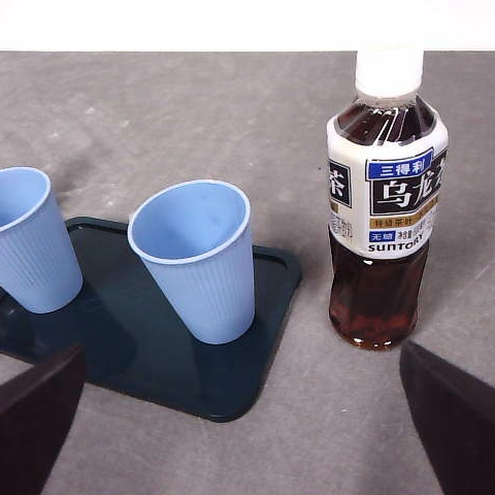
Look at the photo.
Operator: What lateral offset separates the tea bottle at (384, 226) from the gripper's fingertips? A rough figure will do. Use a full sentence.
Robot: The lateral move that lines the hand up with the tea bottle at (384, 226) is 8 cm to the right.
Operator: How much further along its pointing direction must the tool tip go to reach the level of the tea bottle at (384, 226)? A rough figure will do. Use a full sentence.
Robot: Only counting the approach direction, the tea bottle at (384, 226) is forward of the fingertip plane by 14 cm.
